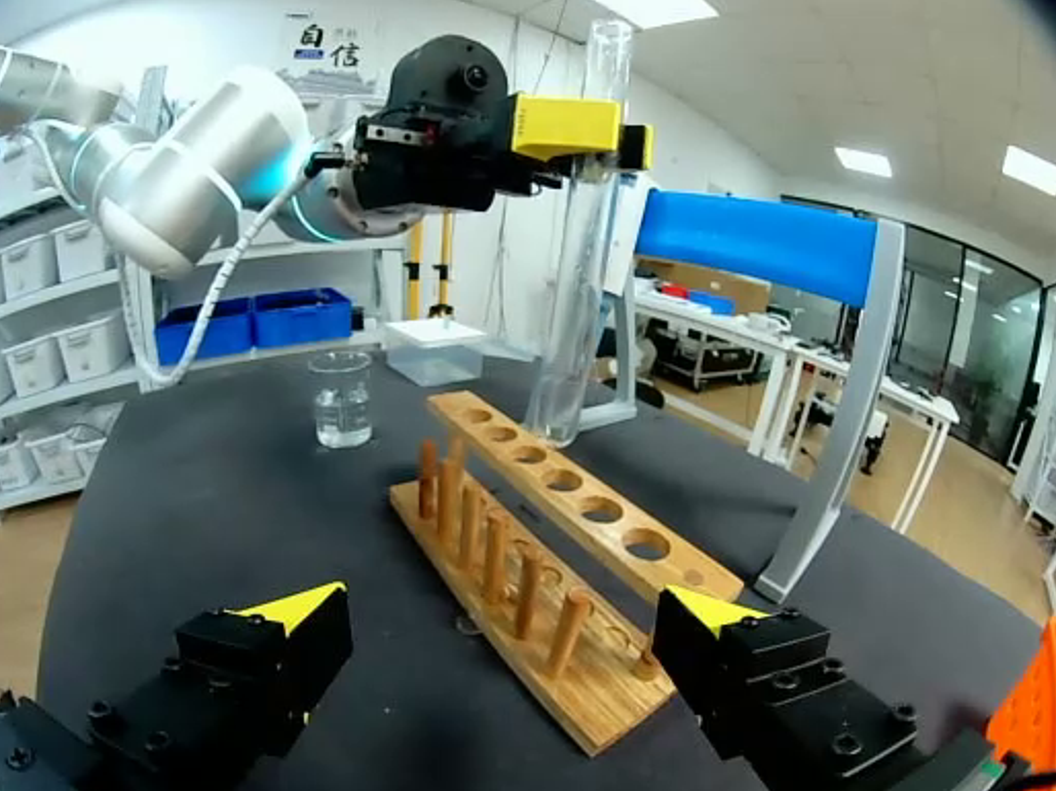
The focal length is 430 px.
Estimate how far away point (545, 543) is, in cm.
30.8
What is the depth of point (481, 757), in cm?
16.0
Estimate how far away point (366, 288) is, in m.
2.20
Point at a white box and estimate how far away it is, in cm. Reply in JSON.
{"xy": [436, 346], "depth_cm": 55.7}
